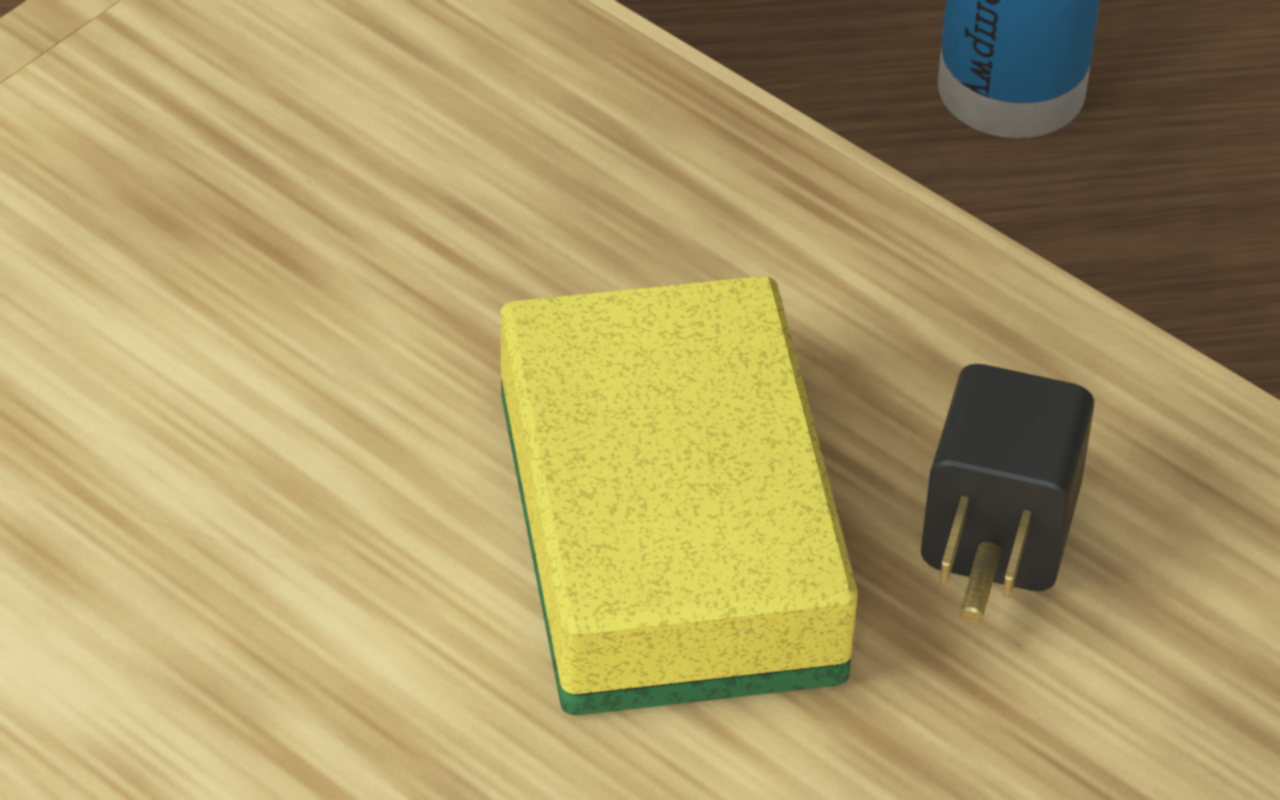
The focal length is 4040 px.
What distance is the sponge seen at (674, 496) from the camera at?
It's roughly 79.9 centimeters from the lens.

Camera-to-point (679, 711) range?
Estimated at 79.9 centimeters.

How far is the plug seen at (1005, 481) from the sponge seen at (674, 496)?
About 6.6 centimeters apart.

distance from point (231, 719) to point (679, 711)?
I'd say 8.8 centimeters.

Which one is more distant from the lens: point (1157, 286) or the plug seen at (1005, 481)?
Point (1157, 286) is the more distant one.

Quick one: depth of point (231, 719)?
Estimated at 79.5 centimeters.

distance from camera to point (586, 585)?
Depth: 78.3 centimeters.

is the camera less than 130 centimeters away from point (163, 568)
yes

